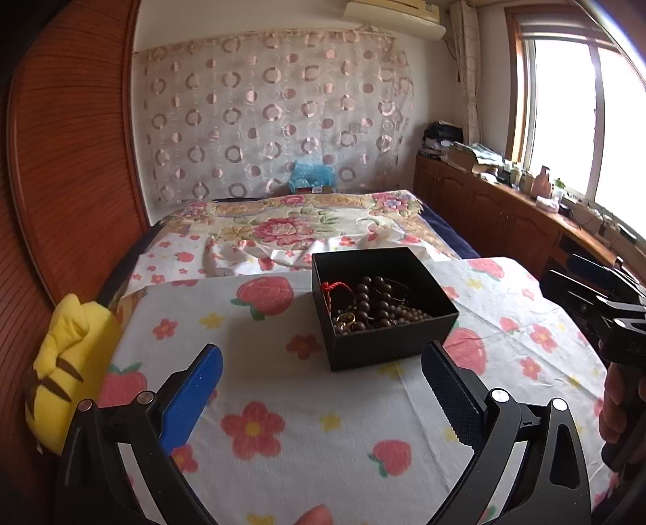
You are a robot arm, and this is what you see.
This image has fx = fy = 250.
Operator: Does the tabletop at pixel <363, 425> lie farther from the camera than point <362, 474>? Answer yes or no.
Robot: Yes
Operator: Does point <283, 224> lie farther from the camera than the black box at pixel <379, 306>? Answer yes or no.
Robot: Yes
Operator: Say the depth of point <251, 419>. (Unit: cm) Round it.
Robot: ~18 centimetres
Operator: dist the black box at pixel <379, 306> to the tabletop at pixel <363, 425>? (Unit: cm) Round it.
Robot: ~12 centimetres
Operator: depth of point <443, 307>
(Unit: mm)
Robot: ~239 millimetres
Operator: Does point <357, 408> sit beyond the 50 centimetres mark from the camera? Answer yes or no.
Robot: No
